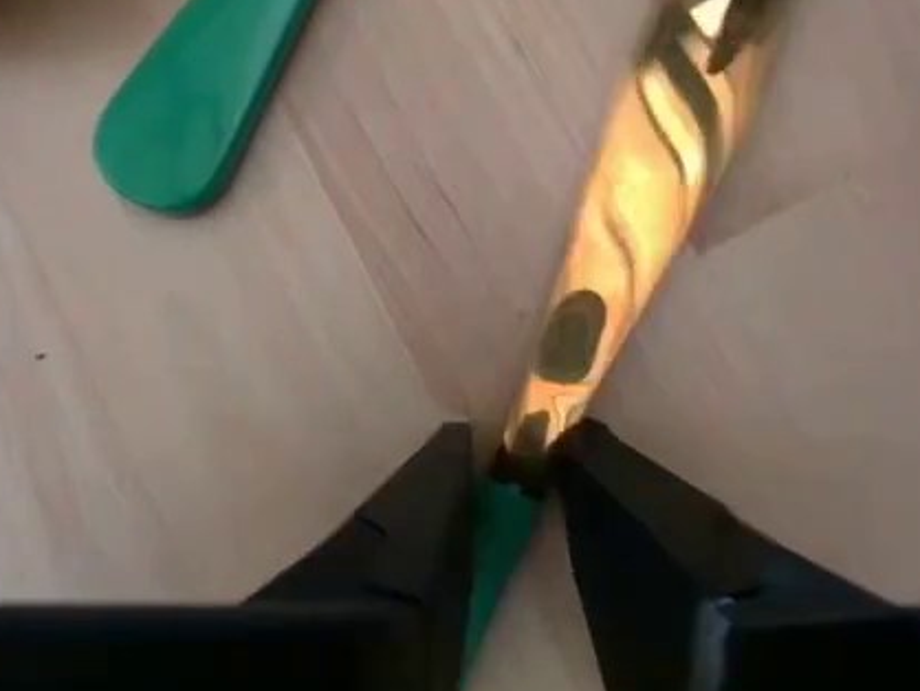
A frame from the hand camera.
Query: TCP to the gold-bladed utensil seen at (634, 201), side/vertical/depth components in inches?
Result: right 0.5 / up 1.5 / forward 0.1
